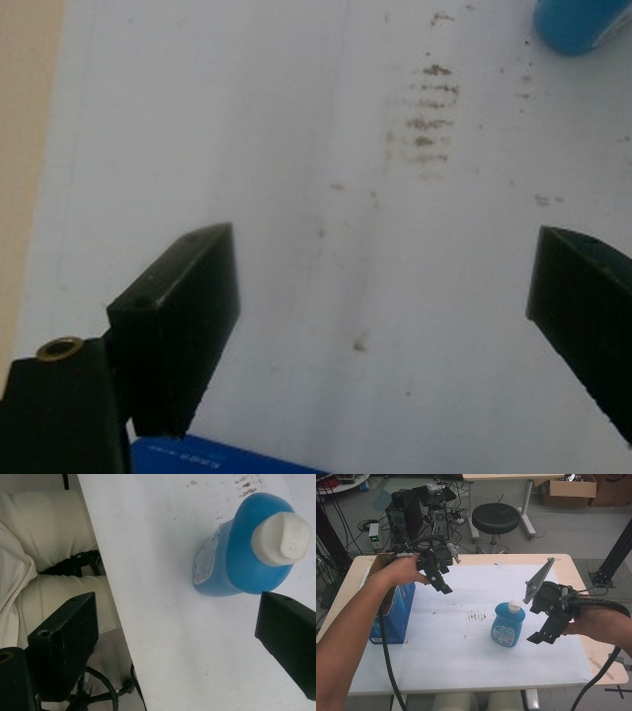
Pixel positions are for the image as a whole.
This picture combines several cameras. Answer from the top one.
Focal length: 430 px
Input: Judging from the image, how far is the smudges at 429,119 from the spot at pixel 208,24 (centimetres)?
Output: Approx. 16.3 cm.
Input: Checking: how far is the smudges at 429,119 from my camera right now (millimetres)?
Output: Approx. 264 mm.
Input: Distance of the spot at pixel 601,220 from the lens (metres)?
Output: Approx. 0.244 m.
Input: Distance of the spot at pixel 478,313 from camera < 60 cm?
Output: Yes.
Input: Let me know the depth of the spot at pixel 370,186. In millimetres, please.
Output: Approx. 271 mm.
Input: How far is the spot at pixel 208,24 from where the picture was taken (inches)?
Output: Approx. 11.6 in.
